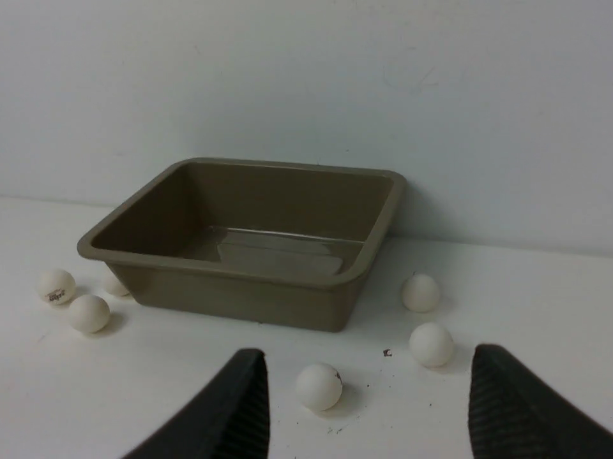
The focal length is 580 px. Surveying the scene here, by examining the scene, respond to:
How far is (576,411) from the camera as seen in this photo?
86 millimetres

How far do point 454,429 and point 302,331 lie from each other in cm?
18.7

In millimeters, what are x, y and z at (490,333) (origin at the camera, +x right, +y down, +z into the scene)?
(180, 102, 555)

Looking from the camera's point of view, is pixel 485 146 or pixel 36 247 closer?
pixel 485 146

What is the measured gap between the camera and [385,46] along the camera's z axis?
0.608 meters

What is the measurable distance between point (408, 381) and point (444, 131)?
0.280m

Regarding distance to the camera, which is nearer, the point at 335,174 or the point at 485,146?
the point at 485,146

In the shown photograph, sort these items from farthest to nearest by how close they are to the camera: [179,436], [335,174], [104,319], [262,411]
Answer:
[335,174], [104,319], [262,411], [179,436]

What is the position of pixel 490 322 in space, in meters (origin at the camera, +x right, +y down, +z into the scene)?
(0.184, 0.093, 0.568)

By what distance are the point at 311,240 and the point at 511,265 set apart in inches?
9.60

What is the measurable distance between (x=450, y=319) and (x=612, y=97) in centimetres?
27.0

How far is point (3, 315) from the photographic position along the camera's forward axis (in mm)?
674

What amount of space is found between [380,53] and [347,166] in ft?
0.474

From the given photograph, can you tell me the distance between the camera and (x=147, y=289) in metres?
0.625

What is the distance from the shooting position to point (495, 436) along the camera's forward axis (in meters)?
0.098

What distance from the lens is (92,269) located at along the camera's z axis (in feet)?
2.409

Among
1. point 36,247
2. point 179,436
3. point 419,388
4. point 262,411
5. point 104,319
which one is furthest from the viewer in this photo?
point 36,247

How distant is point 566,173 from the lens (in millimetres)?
609

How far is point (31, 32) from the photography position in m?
0.753

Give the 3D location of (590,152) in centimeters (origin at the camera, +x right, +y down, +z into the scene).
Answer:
(29.6, -8.1, 58.8)

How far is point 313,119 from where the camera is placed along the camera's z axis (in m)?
0.684

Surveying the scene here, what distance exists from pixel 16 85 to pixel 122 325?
1.283ft
